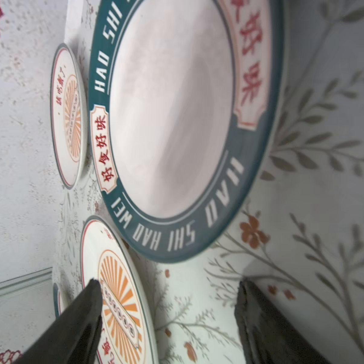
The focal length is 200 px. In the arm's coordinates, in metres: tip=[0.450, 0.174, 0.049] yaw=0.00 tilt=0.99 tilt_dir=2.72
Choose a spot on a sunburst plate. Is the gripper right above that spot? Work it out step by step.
Sunburst plate: pixel (123, 276)
Going straight down, the gripper lands at: (214, 270)
Error right in the image ~ -0.107 m
Error up in the image ~ -0.052 m
Image right, in the arm's axes = (cos(yaw), sin(yaw)) = (cos(0.00), sin(0.00)) = (1.000, 0.000)
Image up, in the arm's axes = (-sin(yaw), cos(yaw)) = (0.000, 1.000)
Move = error right * image right + error up * image up = -0.107 * (1.000, 0.000) + (-0.052) * (0.000, 1.000) = (-0.107, -0.052) m
New position = tip + move = (0.450, 0.174) + (-0.107, -0.052) = (0.343, 0.122) m
Length of the move = sqrt((-0.107)**2 + (-0.052)**2) = 0.119 m
Lined up (within 0.02 m)? 0.119 >= 0.02, so no
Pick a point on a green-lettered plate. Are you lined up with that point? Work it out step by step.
Green-lettered plate: pixel (173, 120)
Going straight down, the gripper lands at: (214, 270)
Error right in the image ~ -0.035 m
Error up in the image ~ 0.079 m
Image right, in the arm's axes = (cos(yaw), sin(yaw)) = (cos(0.00), sin(0.00)) = (1.000, 0.000)
Image up, in the arm's axes = (-sin(yaw), cos(yaw)) = (0.000, 1.000)
Move = error right * image right + error up * image up = -0.035 * (1.000, 0.000) + 0.079 * (0.000, 1.000) = (-0.035, 0.079) m
New position = tip + move = (0.450, 0.174) + (-0.035, 0.079) = (0.415, 0.253) m
Length of the move = sqrt((-0.035)**2 + 0.079**2) = 0.086 m
Lined up (within 0.02 m)? 0.086 >= 0.02, so no
